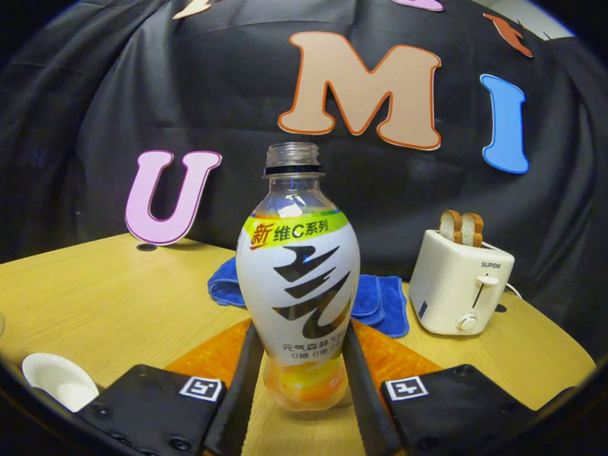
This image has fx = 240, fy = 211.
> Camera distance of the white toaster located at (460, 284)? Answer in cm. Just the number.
27.1
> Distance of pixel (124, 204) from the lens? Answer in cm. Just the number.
55.0
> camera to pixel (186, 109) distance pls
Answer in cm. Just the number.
50.0
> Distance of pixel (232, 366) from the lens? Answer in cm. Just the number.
8.6
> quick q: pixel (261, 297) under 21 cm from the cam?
yep
